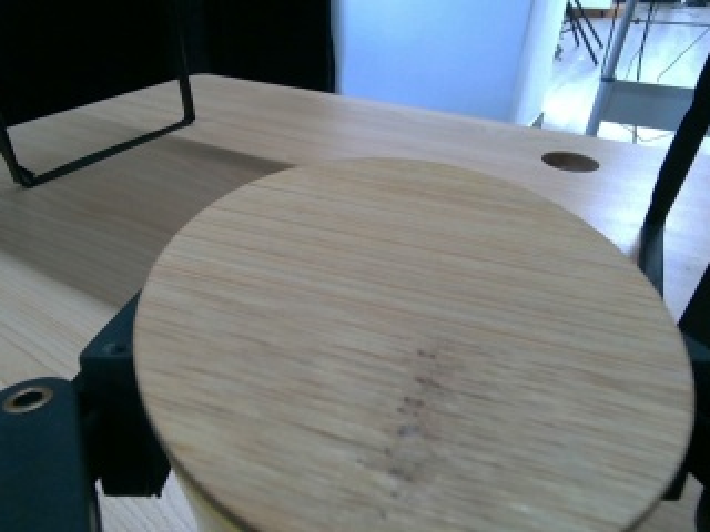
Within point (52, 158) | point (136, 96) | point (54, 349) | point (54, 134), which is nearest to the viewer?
point (54, 349)

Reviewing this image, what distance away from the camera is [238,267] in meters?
0.075

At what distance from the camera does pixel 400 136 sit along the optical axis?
50.7cm

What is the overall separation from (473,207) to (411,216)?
0.040 feet

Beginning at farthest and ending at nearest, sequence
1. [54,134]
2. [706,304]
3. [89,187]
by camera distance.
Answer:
[54,134] > [89,187] > [706,304]

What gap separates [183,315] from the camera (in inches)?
2.65

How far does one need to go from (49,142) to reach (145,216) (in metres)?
0.216

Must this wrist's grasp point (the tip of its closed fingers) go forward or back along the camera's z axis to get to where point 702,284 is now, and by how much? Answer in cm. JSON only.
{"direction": "forward", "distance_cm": 6.0}

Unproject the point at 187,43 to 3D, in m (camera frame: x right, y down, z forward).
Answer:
(-0.529, -0.704, 1.484)

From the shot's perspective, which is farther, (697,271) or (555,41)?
(555,41)

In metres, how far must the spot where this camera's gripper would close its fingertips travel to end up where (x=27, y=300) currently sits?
0.247

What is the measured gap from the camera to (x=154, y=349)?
0.063 m

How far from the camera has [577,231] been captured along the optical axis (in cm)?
8.7

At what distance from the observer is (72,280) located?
0.284 m

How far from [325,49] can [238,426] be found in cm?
173.8

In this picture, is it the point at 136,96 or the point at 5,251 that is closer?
the point at 5,251

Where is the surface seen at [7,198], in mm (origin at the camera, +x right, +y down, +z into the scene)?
(-281, -55, 372)

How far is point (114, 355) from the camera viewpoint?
0.238ft

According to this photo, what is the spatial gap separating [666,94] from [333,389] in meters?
1.961

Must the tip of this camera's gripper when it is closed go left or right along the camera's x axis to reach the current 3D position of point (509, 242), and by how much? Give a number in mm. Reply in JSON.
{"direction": "right", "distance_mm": 24}

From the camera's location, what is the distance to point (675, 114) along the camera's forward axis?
1653 mm

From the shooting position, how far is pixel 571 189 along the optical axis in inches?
16.07

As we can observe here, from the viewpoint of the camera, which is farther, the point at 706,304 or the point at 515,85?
the point at 515,85

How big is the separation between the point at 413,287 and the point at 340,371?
0.062ft

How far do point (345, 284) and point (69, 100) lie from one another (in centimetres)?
148.4

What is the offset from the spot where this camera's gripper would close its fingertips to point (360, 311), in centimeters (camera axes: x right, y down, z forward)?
(-0.1, 0.0, -4.3)

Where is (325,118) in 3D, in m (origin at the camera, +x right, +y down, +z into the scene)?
(-0.035, -0.168, 0.549)
